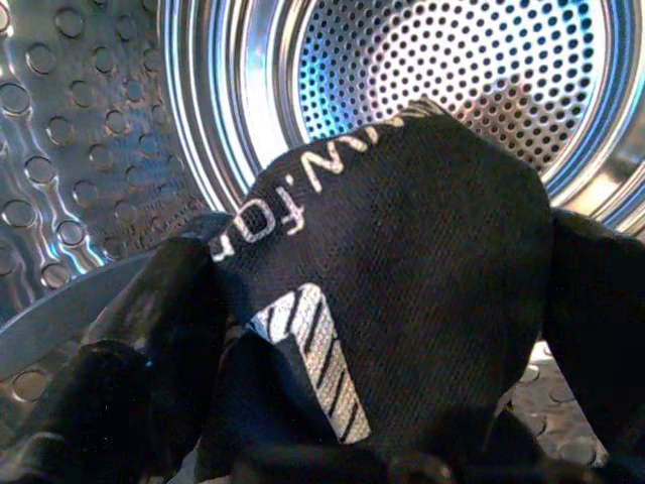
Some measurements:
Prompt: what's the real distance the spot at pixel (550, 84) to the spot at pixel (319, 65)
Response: The actual distance between the spot at pixel (550, 84) and the spot at pixel (319, 65) is close to 9.9 in.

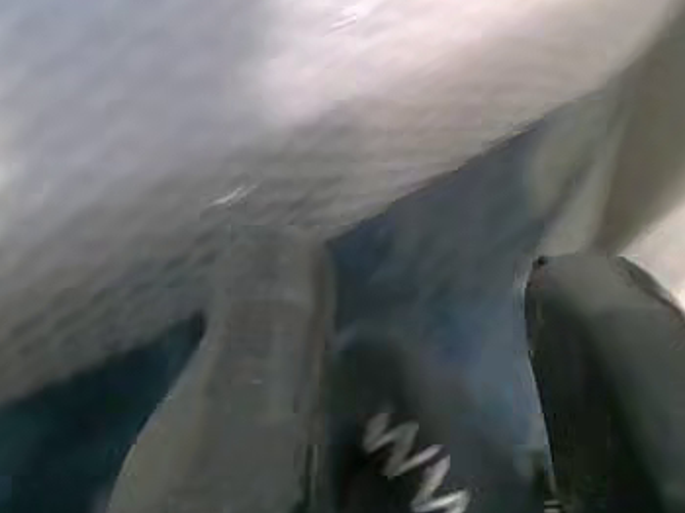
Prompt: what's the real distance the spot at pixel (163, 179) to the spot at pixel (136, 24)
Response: The actual distance between the spot at pixel (163, 179) and the spot at pixel (136, 24) is close to 1.6 in.

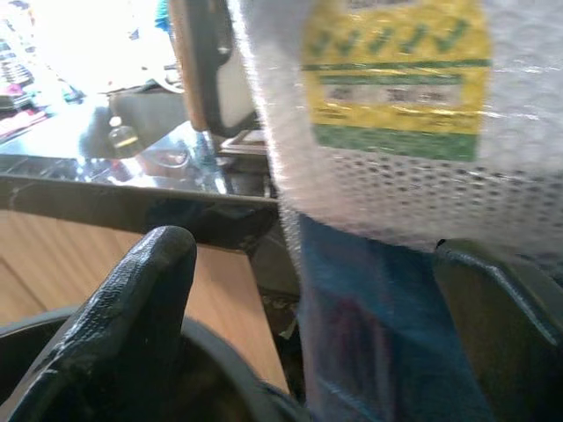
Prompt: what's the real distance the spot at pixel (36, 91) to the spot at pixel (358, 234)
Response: The actual distance between the spot at pixel (36, 91) and the spot at pixel (358, 234) is close to 51.4 in.

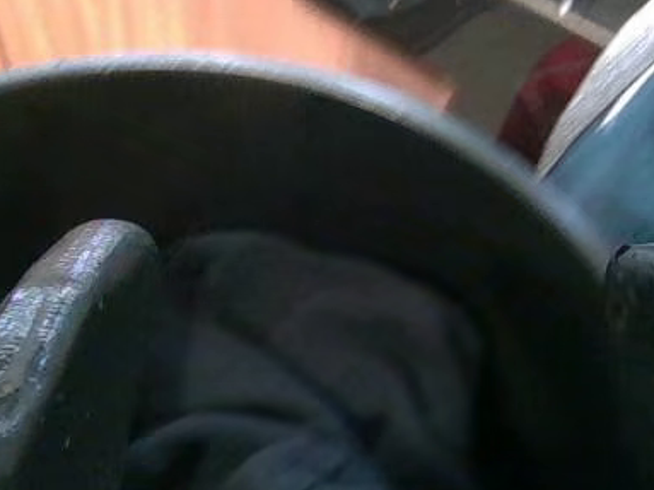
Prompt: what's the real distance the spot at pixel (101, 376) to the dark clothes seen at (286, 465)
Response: The actual distance between the spot at pixel (101, 376) and the dark clothes seen at (286, 465) is close to 5.0 in.

